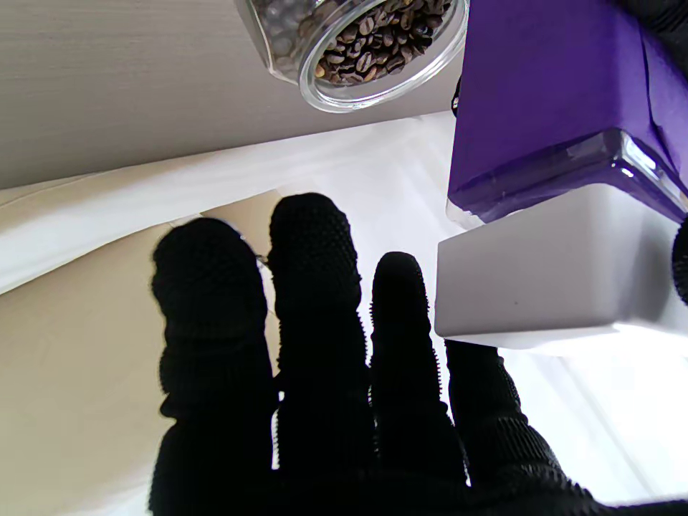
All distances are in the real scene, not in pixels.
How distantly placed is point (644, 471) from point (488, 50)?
0.744 metres

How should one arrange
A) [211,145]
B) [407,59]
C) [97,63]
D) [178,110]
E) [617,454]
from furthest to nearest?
[617,454] → [211,145] → [178,110] → [97,63] → [407,59]

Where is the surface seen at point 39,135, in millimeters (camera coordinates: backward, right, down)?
(-329, -234, -95)

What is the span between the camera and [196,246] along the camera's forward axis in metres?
0.076

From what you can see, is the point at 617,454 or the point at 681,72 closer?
the point at 681,72

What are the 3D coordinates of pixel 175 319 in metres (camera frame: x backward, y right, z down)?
(-0.079, -0.032, 0.012)

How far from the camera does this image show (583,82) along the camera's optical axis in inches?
3.19

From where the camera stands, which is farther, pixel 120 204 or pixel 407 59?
pixel 120 204

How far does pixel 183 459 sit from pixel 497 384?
8.8 cm

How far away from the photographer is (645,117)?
0.077m

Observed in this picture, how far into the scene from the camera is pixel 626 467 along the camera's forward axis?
552mm

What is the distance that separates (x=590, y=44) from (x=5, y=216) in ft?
1.447

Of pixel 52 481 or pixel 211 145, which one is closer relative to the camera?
pixel 52 481

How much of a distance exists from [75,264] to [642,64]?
0.421m

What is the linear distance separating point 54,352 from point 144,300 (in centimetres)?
7.3

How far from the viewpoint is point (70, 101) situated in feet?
1.020

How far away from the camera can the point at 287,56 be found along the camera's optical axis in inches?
6.78

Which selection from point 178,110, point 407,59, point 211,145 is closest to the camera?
point 407,59

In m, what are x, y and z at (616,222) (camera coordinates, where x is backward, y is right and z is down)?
(-0.070, 0.053, -0.007)

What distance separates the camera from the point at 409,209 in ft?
1.854

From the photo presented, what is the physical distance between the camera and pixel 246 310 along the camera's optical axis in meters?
0.080

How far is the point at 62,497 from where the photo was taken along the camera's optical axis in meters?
0.316
